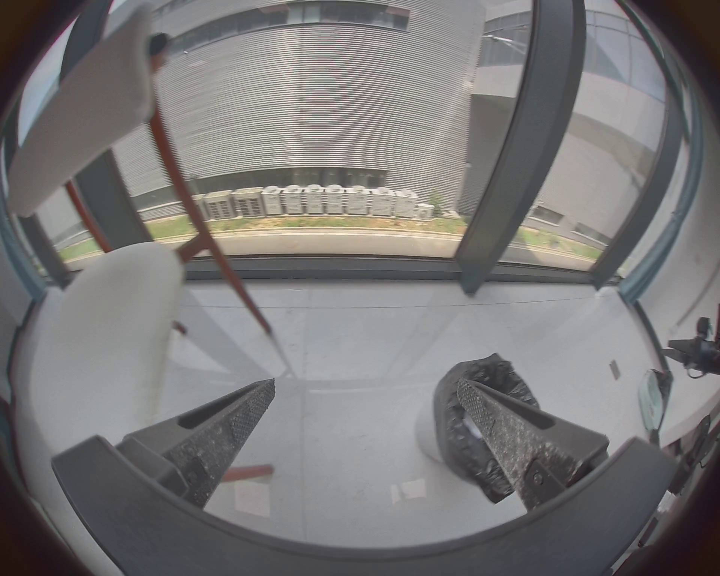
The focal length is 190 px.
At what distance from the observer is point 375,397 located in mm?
503

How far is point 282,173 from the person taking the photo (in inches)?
20.88

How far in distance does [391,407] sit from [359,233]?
23.49 inches

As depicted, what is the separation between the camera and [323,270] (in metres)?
0.735

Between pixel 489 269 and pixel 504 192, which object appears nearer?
pixel 504 192

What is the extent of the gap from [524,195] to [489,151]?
0.198 meters

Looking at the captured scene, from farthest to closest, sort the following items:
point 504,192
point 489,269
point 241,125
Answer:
1. point 489,269
2. point 504,192
3. point 241,125

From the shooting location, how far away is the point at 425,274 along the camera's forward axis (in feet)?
2.604

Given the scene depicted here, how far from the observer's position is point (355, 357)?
57.7 cm

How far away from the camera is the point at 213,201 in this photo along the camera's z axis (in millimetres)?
559

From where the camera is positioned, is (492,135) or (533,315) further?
(533,315)

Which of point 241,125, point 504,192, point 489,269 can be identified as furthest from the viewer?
point 489,269

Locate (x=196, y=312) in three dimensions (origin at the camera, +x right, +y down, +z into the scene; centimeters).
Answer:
(-61.9, 9.1, 60.6)

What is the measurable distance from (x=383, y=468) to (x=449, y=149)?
93.1 cm

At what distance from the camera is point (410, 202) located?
64.2 centimetres

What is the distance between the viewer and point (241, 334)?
0.582 metres

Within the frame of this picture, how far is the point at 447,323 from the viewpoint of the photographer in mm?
681

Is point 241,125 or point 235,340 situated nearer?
point 241,125

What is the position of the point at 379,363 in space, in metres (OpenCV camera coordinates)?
(0.060, 0.229, 0.569)

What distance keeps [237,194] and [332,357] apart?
627 millimetres

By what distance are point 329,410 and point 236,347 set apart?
35.1cm

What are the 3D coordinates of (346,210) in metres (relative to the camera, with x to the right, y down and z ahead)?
(-0.046, -0.272, 0.649)

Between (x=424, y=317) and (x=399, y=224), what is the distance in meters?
0.360
